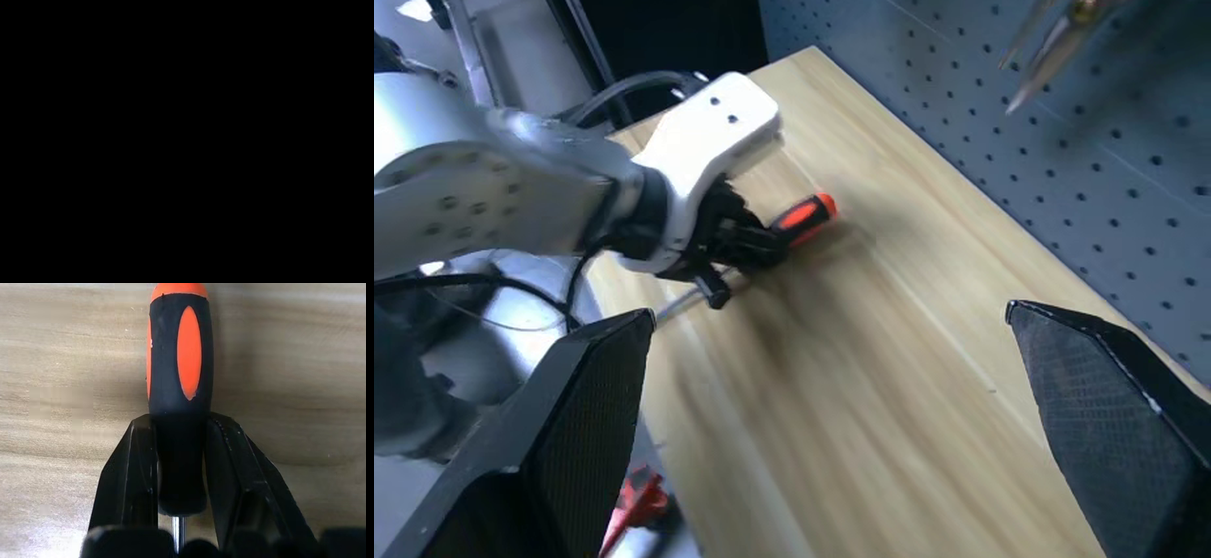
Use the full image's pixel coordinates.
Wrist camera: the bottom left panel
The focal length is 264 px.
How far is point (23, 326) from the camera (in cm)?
12.4
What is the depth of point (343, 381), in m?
0.114
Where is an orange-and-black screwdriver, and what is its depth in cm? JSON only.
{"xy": [179, 364], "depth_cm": 8.7}
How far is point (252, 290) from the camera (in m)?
0.119
